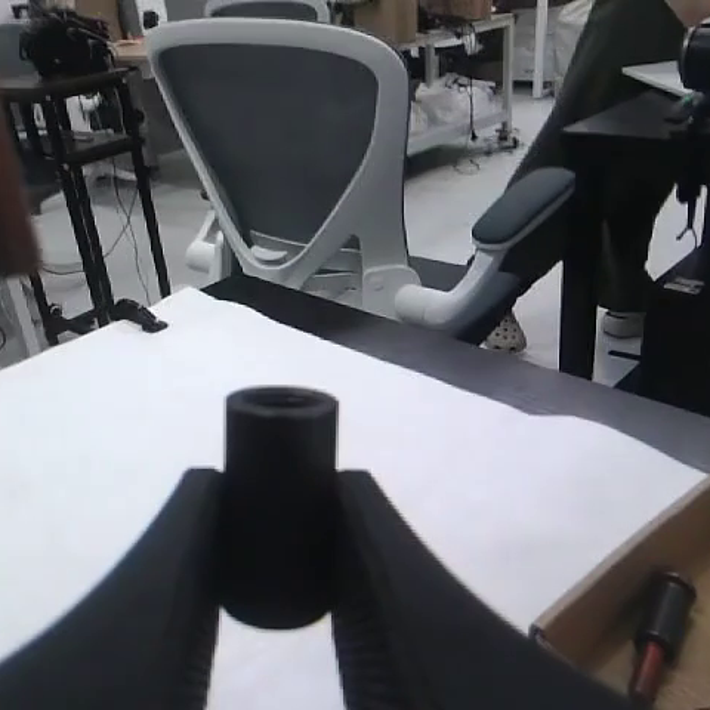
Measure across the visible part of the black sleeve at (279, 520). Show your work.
Physical size ≈ 3.6 cm
Edges: (274, 629), (287, 387)
Size in the image = √((287 − 274)² + (629 − 387)²) = 242 px
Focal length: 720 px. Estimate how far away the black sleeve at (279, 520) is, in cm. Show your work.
Depth = focal length × physical size / size in the image = 720 × 3.6 / 242 = 10.7 cm
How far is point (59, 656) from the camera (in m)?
0.067
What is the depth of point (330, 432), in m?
0.110
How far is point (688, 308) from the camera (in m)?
1.435
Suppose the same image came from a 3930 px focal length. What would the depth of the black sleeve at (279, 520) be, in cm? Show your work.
Depth = focal length × physical size / size in the image = 3930 × 3.6 / 242 = 58.5 cm
